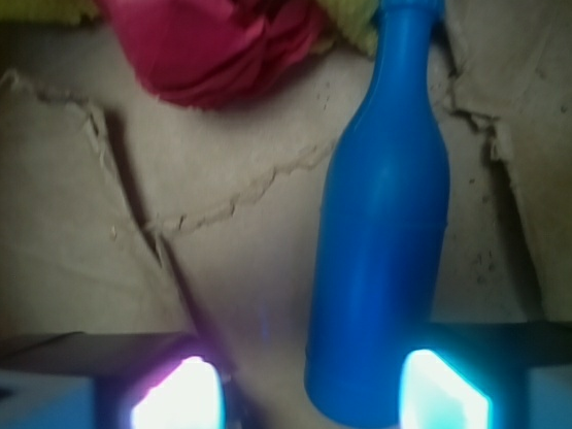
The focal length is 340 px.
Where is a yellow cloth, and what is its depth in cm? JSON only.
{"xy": [47, 3], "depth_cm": 8.5}
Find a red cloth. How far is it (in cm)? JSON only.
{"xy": [205, 45], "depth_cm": 7.2}
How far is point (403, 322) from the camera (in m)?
0.09
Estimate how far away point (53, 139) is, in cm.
11.0
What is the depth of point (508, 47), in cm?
9.6
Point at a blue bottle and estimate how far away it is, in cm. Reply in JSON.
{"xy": [387, 192], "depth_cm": 8.3}
